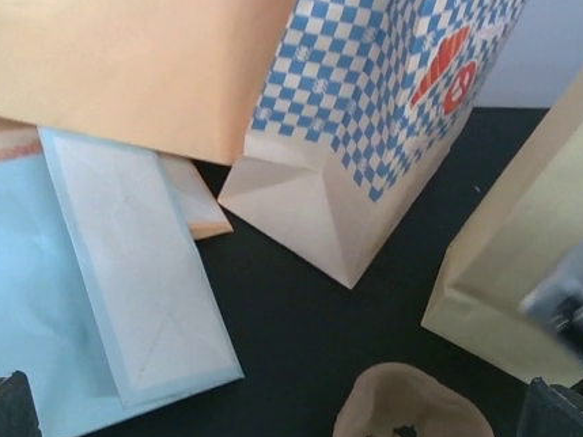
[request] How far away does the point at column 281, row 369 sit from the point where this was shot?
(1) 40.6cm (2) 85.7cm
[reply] 1
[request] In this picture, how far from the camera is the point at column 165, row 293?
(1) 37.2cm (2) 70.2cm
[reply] 1
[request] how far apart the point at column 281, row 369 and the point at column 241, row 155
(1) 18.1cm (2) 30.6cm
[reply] 1
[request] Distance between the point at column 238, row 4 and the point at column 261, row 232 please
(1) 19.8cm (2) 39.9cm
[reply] 1
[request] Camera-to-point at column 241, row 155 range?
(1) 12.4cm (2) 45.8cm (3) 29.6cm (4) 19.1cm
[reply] 2
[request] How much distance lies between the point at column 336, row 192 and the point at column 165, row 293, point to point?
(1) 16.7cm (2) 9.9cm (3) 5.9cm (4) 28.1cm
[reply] 1
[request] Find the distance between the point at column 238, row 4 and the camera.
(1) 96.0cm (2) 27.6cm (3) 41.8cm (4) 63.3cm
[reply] 3
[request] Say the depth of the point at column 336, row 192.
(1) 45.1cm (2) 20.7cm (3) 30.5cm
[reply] 1
